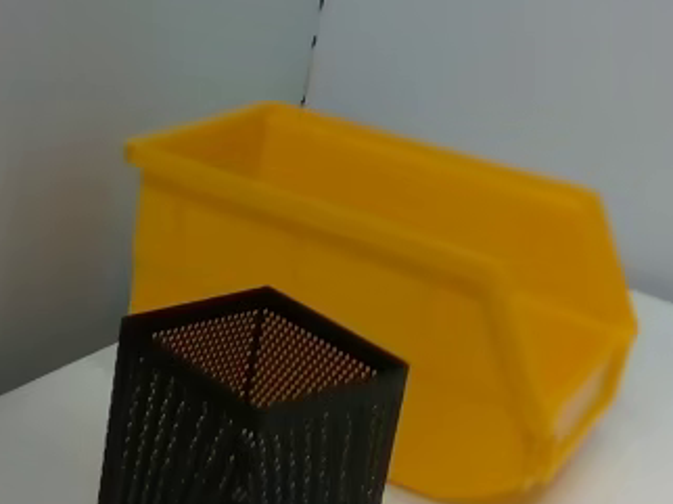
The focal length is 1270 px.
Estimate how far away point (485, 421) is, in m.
0.520
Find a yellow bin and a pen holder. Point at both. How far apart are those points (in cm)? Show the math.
Yellow bin: pixel (473, 268), depth ≈ 49.9 cm
Pen holder: pixel (256, 410), depth ≈ 38.1 cm
Offset across the image ≈ 10.1 cm
Depth offset = 49.9 - 38.1 = 11.8 cm
Distance = sqrt(offset across the image^2 + depth offset^2) = sqrt(10.1^2 + 11.8^2) = 15.5 cm
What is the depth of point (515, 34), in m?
0.854
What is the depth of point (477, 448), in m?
0.526
